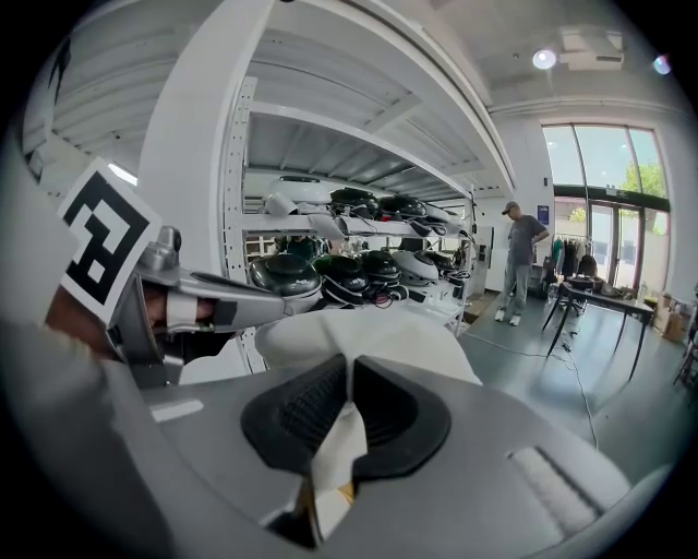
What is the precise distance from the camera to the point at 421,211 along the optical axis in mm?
959

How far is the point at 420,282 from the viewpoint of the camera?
1.126 m

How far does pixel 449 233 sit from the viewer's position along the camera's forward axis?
105.5 cm

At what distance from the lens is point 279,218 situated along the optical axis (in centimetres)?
49.0

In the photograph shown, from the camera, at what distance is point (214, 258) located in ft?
1.122

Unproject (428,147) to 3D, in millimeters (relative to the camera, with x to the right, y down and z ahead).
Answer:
(1155, -2002, 2046)

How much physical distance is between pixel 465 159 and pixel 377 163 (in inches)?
102.08

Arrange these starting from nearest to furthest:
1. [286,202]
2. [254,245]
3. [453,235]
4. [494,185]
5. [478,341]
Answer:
[286,202]
[453,235]
[478,341]
[494,185]
[254,245]

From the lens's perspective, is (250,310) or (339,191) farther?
(339,191)

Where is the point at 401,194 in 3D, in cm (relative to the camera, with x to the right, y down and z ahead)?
(50.0, -84.9, 156.9)

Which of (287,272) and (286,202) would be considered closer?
(286,202)

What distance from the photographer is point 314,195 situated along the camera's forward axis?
0.582m

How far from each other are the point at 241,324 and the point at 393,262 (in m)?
1.016

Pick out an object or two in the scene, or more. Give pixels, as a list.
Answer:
- table [601, 299]
- person [521, 262]
- pillow [365, 334]
- tall windows [611, 176]

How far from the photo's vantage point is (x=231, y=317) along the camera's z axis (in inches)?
4.33

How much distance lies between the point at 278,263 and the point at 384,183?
3.716 ft

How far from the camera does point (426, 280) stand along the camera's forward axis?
3.672 ft

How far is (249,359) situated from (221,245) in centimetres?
40.2
